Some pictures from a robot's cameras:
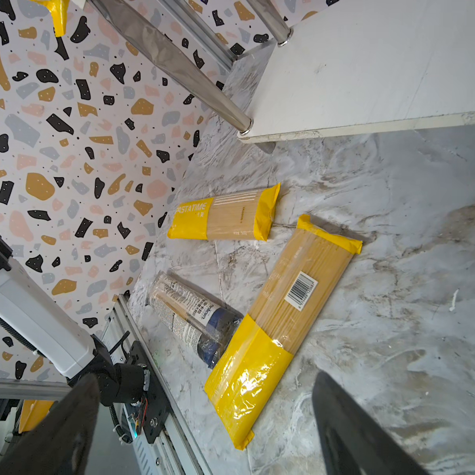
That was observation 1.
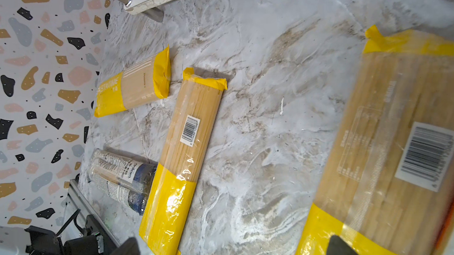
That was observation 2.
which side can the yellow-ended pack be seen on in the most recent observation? Right.
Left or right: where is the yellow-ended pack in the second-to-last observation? Right.
